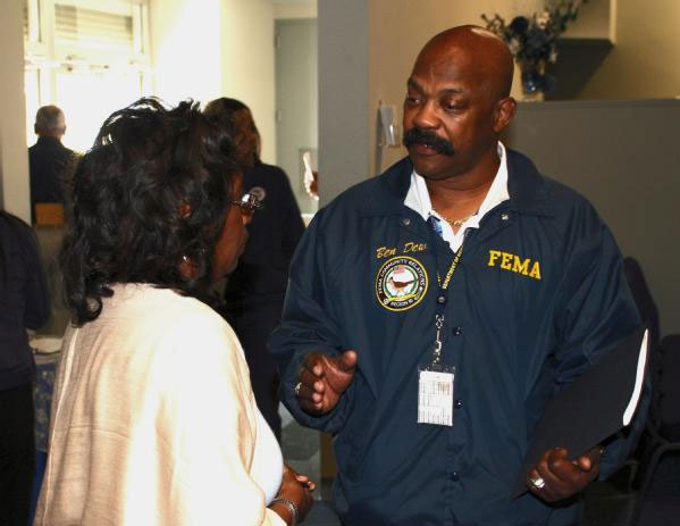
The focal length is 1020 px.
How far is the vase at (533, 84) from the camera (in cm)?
642.6
